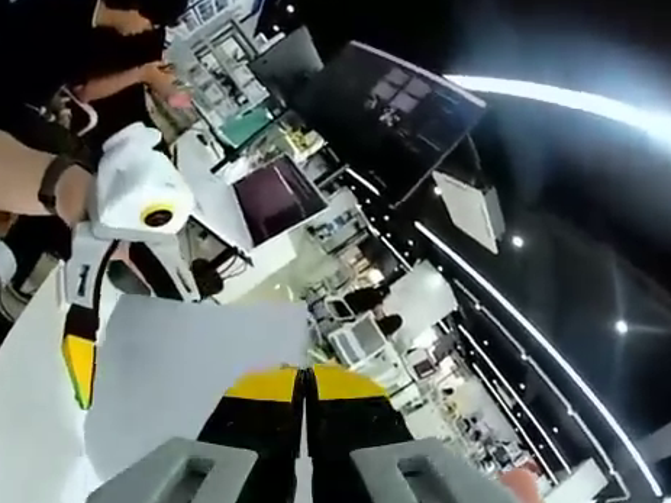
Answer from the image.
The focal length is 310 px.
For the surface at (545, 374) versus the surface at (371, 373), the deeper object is the surface at (545, 374).
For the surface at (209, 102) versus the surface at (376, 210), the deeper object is the surface at (376, 210).
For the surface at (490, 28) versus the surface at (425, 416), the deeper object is the surface at (425, 416).
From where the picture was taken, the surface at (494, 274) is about 413 centimeters away.
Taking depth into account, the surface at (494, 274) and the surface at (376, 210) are 253 centimeters apart.
